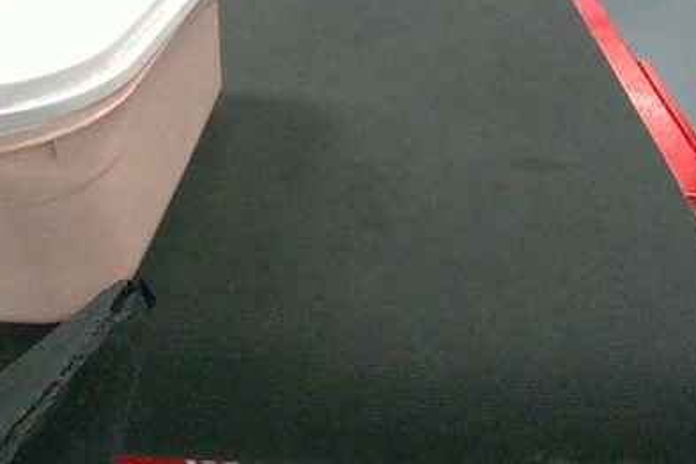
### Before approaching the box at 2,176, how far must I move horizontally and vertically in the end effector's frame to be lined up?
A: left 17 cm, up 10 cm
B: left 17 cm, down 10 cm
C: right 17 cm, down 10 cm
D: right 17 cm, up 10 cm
B

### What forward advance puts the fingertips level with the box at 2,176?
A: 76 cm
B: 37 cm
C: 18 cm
C

